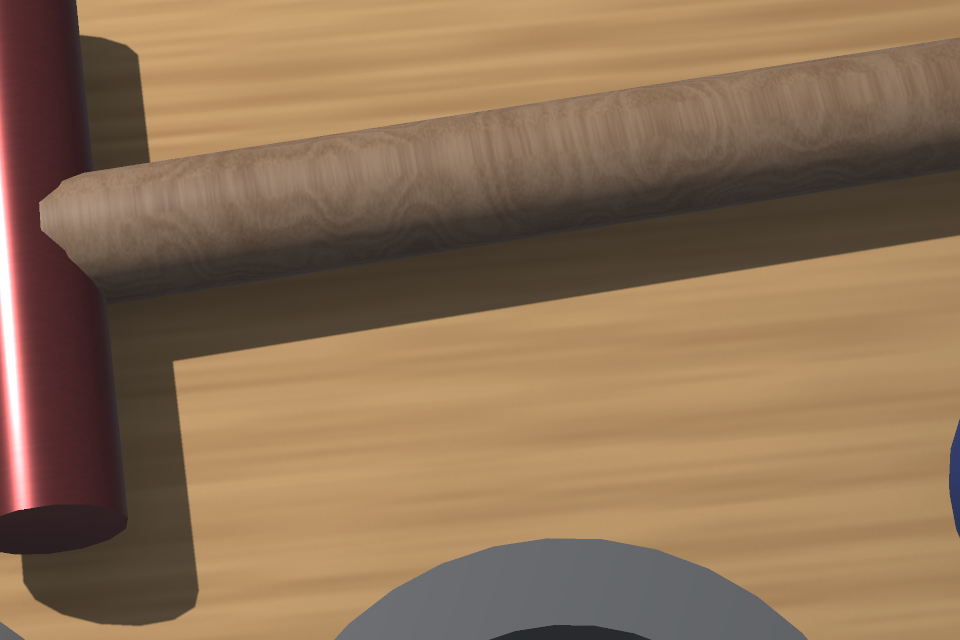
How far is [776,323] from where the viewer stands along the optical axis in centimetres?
36.3

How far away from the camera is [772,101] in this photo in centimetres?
35.3

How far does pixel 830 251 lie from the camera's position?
369mm

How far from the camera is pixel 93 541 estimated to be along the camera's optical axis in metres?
0.345

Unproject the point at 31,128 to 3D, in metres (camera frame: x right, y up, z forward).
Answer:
(-0.083, 0.035, 0.353)

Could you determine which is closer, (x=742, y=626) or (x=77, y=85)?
(x=742, y=626)

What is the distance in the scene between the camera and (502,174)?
1.146 feet

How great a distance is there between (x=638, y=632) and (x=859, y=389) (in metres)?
0.072

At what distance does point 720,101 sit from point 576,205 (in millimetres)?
33

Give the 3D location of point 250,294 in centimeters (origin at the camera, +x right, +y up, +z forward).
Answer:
(-4.4, 0.5, 36.7)

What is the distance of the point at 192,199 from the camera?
1.138 ft

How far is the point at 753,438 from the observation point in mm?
354

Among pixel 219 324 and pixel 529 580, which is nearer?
pixel 529 580

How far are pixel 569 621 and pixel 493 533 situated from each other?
35 millimetres

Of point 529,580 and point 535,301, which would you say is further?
point 535,301

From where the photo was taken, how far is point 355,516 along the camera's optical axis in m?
0.350

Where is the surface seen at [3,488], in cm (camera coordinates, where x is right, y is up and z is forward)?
(-8.1, -2.9, 32.6)

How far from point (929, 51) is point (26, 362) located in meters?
0.175

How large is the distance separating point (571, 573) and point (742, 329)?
6.8cm

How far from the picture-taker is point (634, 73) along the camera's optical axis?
38.5 centimetres

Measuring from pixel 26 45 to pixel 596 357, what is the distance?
12.2 centimetres
